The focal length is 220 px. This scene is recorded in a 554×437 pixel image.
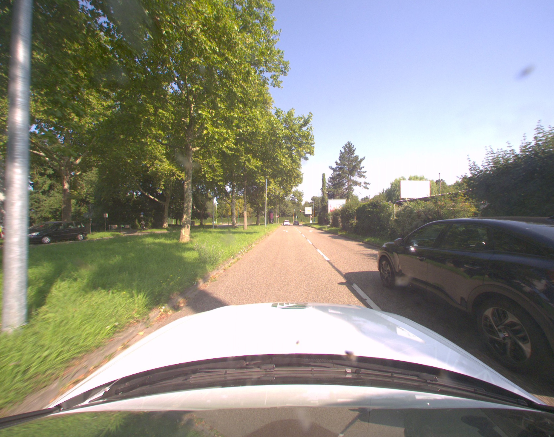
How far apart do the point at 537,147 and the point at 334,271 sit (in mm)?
5614

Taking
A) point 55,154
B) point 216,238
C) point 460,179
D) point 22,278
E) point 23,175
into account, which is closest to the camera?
point 22,278

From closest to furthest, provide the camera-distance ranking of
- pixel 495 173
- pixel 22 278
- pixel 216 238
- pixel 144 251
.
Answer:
pixel 22 278
pixel 495 173
pixel 144 251
pixel 216 238

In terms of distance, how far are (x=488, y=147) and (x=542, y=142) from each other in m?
1.76

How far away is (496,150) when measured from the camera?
19.6 ft

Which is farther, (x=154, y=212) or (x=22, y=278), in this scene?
(x=154, y=212)

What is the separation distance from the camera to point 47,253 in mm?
8172

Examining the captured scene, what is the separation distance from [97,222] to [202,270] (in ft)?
174

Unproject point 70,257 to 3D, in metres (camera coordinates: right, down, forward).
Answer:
(-6.58, 1.23, 7.45)

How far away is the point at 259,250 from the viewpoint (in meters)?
11.2

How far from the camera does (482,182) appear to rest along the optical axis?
6.32 metres

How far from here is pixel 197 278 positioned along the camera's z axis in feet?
17.9

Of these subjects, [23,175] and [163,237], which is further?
[23,175]

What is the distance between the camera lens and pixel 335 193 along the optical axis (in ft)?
158

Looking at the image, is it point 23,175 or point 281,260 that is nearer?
point 281,260

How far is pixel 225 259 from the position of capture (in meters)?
7.89

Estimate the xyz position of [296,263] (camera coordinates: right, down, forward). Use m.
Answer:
(0.72, 1.56, 7.75)

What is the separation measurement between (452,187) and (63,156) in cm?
1249

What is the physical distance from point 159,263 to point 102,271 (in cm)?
139

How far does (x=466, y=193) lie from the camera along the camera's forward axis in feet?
23.0

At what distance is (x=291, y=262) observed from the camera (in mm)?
8007

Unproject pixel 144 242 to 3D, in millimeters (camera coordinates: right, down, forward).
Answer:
(-6648, 1181, 11579)

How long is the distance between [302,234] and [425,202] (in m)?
13.2
